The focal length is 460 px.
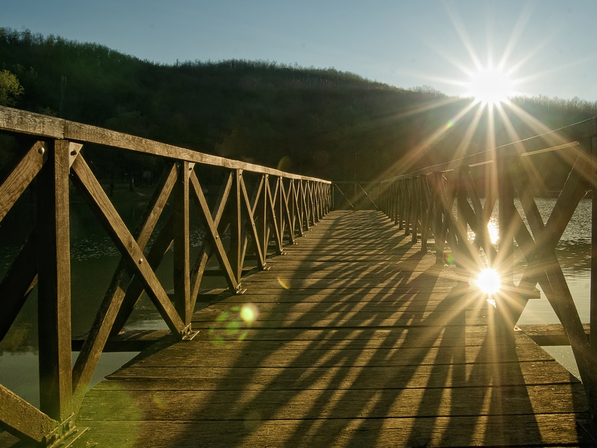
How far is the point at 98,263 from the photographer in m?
13.6

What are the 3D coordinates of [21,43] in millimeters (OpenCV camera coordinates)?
(-40658, -26934, 72031)

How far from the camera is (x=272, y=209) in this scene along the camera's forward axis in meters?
6.13

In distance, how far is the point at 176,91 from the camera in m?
79.3

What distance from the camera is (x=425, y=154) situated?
174ft

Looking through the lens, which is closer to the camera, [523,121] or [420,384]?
[420,384]

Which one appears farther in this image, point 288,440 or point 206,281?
point 206,281

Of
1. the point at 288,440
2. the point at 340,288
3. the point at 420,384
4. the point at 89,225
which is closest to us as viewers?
the point at 288,440

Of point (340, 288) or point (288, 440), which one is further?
point (340, 288)

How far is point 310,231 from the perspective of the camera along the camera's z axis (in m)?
10.4

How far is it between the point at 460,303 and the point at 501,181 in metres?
1.42

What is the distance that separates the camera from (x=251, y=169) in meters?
4.62

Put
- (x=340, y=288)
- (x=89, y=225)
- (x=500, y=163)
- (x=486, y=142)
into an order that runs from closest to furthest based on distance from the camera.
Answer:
(x=500, y=163), (x=340, y=288), (x=89, y=225), (x=486, y=142)

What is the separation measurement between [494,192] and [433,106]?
69.0m

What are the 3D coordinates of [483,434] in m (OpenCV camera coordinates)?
(0.73, 0.82, 1.78)

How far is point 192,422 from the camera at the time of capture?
2028 millimetres

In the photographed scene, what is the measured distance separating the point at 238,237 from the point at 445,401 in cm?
273

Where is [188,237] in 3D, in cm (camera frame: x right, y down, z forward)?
(-66, 8, 292)

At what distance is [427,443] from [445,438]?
3.2 inches

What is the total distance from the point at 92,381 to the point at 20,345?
1.72 meters

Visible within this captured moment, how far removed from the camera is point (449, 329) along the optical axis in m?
3.12

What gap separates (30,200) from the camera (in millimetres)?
31148

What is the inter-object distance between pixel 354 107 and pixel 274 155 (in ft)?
56.9
